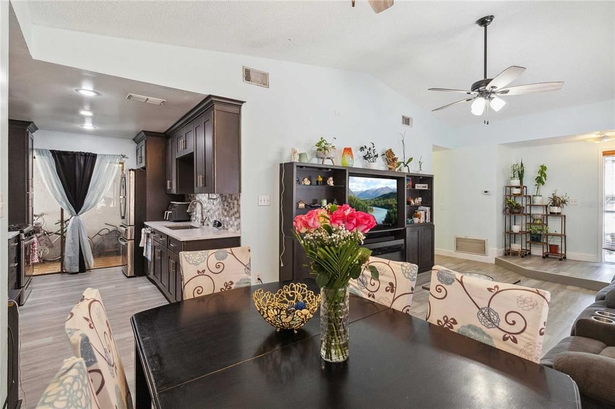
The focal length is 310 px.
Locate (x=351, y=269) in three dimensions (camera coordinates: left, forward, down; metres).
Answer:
(-0.16, 1.08, 0.23)

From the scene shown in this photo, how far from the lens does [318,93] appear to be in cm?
420

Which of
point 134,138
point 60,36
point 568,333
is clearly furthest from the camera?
point 134,138

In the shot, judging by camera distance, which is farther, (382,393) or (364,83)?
(364,83)

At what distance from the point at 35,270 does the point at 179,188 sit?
2.95 metres

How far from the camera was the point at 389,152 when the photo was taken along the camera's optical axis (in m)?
5.06

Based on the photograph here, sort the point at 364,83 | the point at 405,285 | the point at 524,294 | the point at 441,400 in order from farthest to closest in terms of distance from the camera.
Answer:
the point at 364,83 → the point at 405,285 → the point at 524,294 → the point at 441,400

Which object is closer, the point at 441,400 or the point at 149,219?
the point at 441,400

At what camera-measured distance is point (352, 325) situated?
4.54 feet

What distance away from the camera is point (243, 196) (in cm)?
358

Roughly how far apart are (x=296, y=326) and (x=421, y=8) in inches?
124

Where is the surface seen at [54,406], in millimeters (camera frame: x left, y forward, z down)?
(449, 543, 360)

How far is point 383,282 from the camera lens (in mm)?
1816

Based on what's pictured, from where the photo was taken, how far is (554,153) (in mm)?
6242

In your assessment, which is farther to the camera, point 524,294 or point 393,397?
point 524,294

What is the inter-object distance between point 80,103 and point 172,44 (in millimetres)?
1509

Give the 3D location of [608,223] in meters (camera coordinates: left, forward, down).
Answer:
(-5.67, 5.75, 0.37)

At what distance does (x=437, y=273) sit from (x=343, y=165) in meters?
2.89

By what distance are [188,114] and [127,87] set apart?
96 cm

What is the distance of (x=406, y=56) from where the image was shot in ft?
13.4

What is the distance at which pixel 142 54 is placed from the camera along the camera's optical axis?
2924 mm

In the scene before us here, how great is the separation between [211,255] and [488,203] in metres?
6.10

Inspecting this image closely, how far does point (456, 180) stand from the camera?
6836 mm
